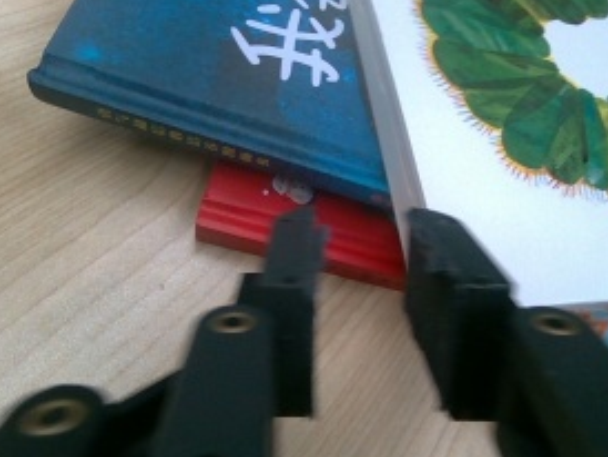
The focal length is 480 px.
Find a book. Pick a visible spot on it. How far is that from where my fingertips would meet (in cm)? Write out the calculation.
Where the fingertips would meet: pixel (358, 250), depth ≈ 11.2 cm
Book: pixel (205, 61), depth ≈ 13.7 cm
Forward = object depth − fingertip depth = 13.7 − 11.2 = 2.5 cm
Right of the fingertips ≈ -4.1 cm
Down from the fingertips ≈ -5.4 cm
Total distance = √(forward² + right² + down²) = √(2.5² + (-4.1)² + (-5.4)²) = 7.2 cm
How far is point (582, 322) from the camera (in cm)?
7.2
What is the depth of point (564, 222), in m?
0.115
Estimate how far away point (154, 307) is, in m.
0.135
